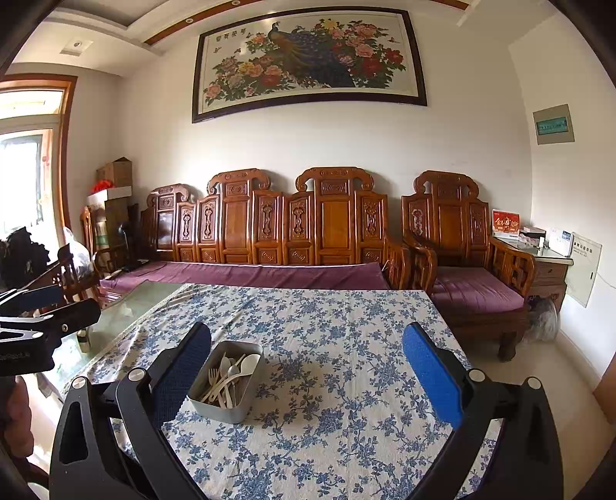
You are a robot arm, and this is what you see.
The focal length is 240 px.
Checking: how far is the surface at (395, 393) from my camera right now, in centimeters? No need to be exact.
43 cm
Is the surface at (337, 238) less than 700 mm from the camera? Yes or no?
no
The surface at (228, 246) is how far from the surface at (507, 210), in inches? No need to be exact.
86 in
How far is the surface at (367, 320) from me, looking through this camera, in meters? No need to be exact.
0.72 m
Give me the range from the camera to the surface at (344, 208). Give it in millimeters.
1512 mm
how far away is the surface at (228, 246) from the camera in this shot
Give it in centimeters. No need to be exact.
167 cm
